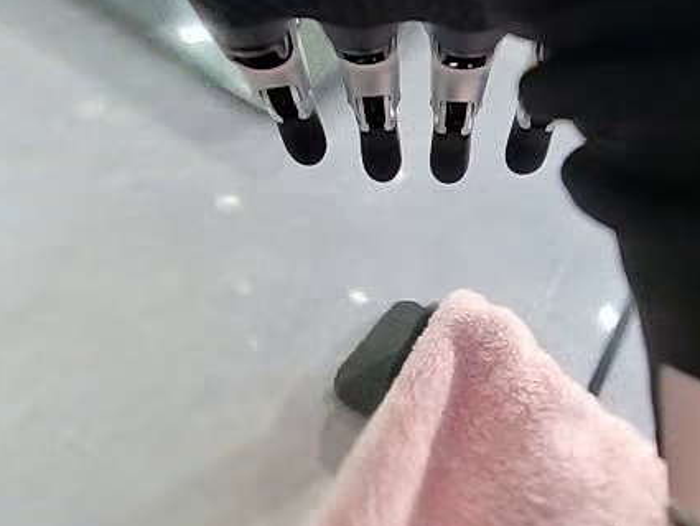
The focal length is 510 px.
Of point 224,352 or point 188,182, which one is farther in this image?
point 188,182

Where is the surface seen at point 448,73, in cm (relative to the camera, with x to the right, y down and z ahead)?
(2.6, -4.9, 13.0)

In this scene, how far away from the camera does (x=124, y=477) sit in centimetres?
23.5

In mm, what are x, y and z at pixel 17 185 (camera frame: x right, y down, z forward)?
(-176, -42, 306)

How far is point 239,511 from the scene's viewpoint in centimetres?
23.1

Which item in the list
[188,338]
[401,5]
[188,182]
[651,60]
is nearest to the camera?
[651,60]

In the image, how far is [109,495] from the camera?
0.231m

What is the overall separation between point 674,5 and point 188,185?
0.306 metres

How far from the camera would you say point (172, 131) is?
34.3 cm

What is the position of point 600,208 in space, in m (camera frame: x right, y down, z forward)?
(0.031, -0.007, 0.059)

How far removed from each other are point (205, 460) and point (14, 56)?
290mm

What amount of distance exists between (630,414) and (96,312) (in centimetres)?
28.3

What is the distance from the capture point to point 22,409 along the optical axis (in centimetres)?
24.5

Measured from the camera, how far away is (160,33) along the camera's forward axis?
39.3 centimetres

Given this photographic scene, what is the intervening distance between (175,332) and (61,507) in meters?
0.082

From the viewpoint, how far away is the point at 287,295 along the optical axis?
0.948 ft

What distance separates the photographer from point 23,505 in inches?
8.90

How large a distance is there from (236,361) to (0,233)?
137mm

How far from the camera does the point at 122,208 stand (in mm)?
307

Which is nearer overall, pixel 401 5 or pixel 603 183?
pixel 603 183

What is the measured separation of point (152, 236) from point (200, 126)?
9.0 centimetres

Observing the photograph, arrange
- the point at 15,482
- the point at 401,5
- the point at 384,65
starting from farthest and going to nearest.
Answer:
1. the point at 15,482
2. the point at 384,65
3. the point at 401,5

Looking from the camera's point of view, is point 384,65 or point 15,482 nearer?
point 384,65
